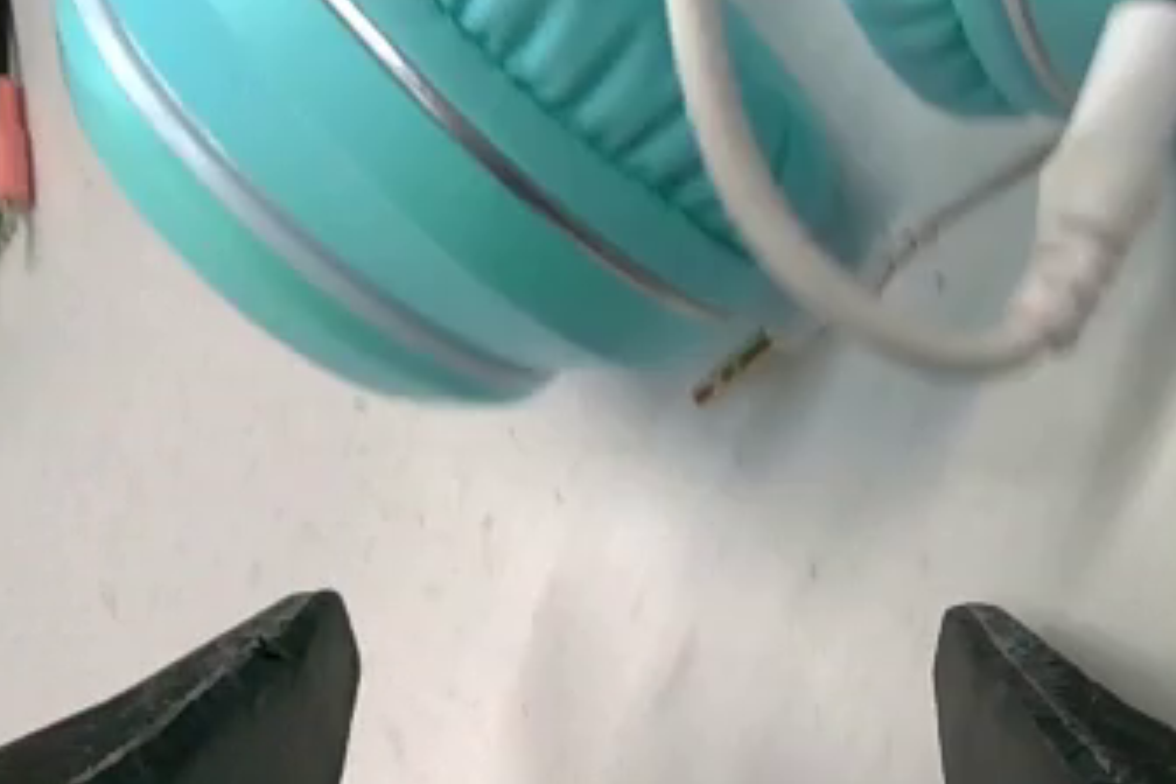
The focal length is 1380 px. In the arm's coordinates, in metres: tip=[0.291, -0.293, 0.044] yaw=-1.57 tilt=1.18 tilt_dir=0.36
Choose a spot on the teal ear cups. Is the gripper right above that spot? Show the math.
Teal ear cups: pixel (418, 12)
Where the gripper would land: (791, 643)
Error right in the image ≈ 0.011 m, ignoring height (the point only appears left of the landing spot because of the viewpoint)
Error up in the image ≈ 0.052 m
Image right, in the arm's axes = (cos(yaw), sin(yaw)) = (cos(-1.57), sin(-1.57)) = (0.001, -1.000)
Image up, in the arm's axes = (-sin(yaw), cos(yaw)) = (1.000, 0.001)
Move = error right × image right + error up × image up = 0.011 × (0.001, -1.000) + 0.052 × (1.000, 0.001) = (0.052, -0.011) m
Target = tip + move = (0.291, -0.293) + (0.052, -0.011) = (0.343, -0.304) m
Distance to move = √(0.052² + (-0.011)²) = 0.053 m
Lined up (within 0.02 m)? 0.053 ≥ 0.02, so no
